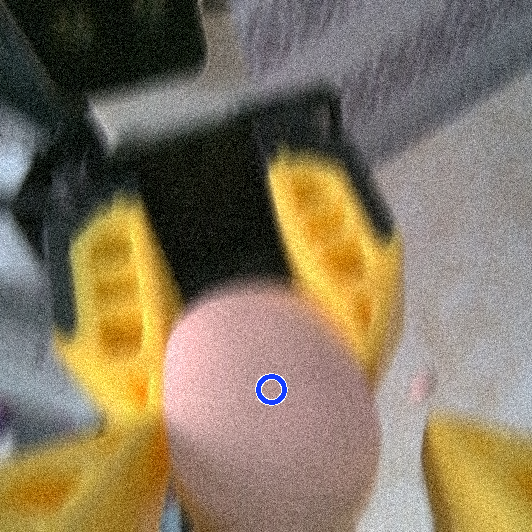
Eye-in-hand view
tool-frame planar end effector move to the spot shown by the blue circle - 0.2 inches to the left; 0.5 inches up
